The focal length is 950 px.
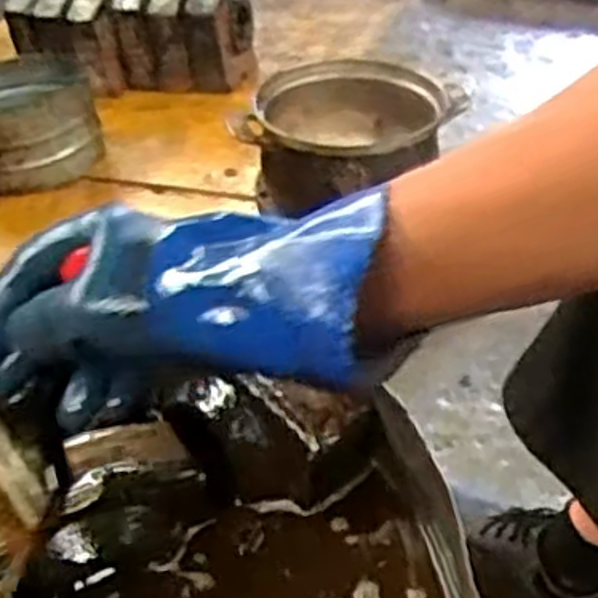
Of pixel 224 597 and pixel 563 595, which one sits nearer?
pixel 224 597

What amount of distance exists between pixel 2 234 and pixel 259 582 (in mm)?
1254

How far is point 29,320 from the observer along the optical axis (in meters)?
0.450

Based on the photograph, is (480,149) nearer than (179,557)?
Yes

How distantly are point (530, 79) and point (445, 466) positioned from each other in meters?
1.317

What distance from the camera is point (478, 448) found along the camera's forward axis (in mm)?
1108

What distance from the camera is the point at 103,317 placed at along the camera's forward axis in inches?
16.82

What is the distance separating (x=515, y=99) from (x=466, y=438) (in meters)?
1.179

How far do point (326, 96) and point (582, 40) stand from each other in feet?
3.626

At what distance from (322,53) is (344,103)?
3.502ft

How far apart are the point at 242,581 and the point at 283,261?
25.7 cm

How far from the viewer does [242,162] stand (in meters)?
1.803

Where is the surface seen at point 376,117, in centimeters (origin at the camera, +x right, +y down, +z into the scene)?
(11.2, -25.8, 138.3)

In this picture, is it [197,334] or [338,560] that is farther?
[338,560]

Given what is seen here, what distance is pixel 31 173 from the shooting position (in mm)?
1780

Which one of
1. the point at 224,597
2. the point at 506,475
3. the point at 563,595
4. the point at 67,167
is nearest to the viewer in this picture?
the point at 224,597

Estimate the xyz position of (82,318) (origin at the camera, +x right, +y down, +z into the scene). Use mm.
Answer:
(-96, 9, 428)

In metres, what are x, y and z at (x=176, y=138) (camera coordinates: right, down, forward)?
(-0.248, -0.325, 1.995)

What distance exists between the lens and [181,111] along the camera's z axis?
2120mm

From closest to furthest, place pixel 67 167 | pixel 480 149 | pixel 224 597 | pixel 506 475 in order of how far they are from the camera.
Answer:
pixel 480 149, pixel 224 597, pixel 506 475, pixel 67 167

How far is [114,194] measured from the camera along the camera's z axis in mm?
1792

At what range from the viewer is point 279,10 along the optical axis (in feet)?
8.486

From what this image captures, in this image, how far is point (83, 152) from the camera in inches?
71.07
